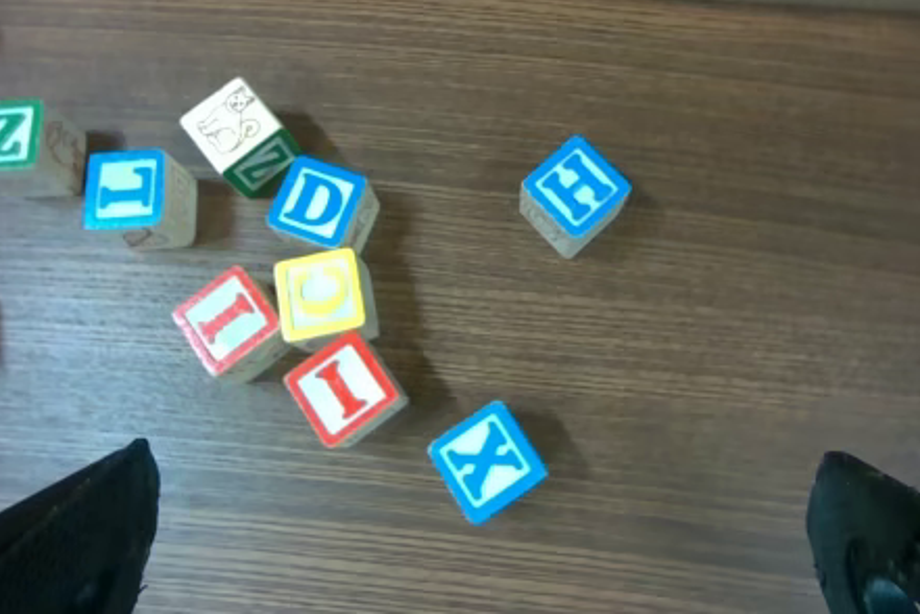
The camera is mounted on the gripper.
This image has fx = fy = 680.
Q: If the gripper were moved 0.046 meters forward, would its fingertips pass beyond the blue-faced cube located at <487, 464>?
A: no
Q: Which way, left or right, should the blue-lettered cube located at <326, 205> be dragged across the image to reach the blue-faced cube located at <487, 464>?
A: right
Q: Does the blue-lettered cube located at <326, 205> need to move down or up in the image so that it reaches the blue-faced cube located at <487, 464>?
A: down
